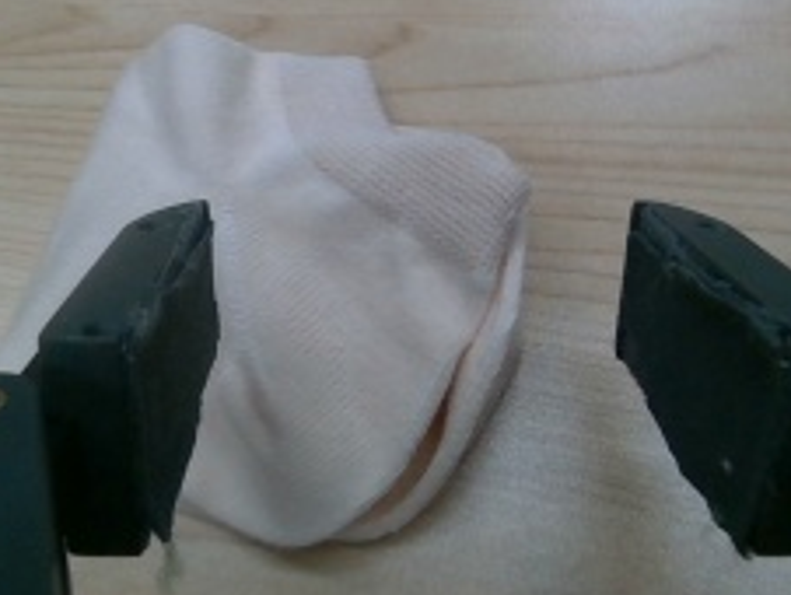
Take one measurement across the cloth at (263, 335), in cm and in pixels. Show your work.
Actual size: about 8.6 cm
Edge pixels: (183, 507), (377, 95)
Apparent size = sqrt((377 - 183)^2 + (507 - 95)^2) = 455 px
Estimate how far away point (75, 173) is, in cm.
16.5
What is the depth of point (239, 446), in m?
0.128
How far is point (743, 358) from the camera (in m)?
0.072
